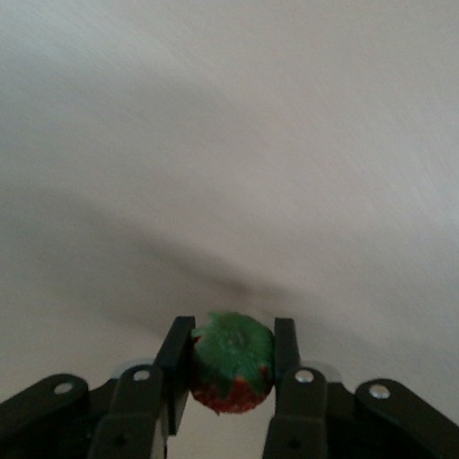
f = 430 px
Question: Not the length, the width: how wide is the strawberry at 232,362? Answer in cm.
Answer: 2.7

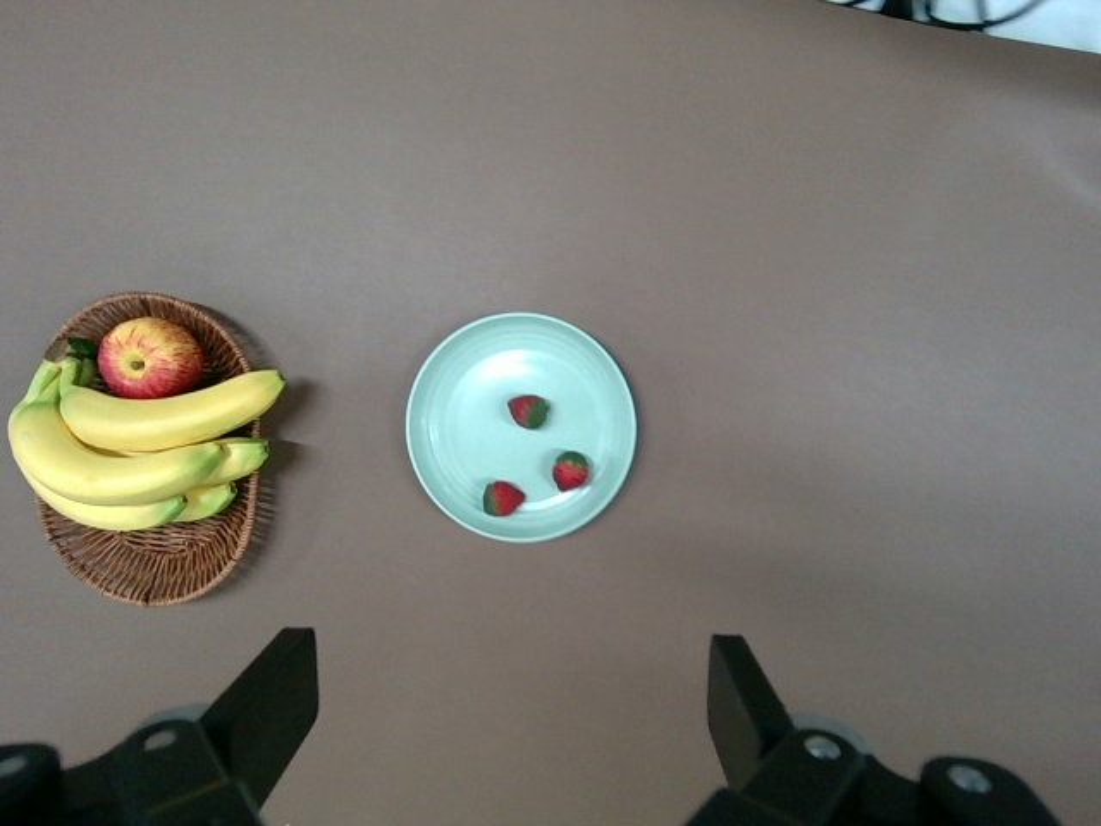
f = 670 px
Question: Not the length, the width: how wide is the pale mint-green dish at 448,388? Answer in cm.
Answer: 20.1

